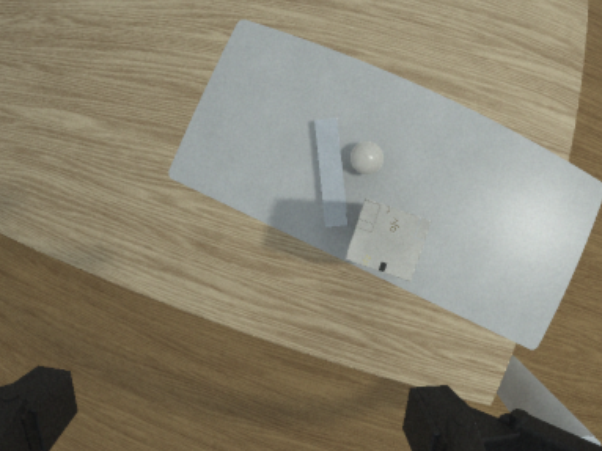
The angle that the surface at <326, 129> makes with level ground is 0°.
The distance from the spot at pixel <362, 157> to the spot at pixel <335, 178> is 49 millimetres.
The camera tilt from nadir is 8°.
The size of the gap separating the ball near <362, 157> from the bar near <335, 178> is 12 millimetres.
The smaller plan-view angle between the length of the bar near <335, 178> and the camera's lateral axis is 85°.
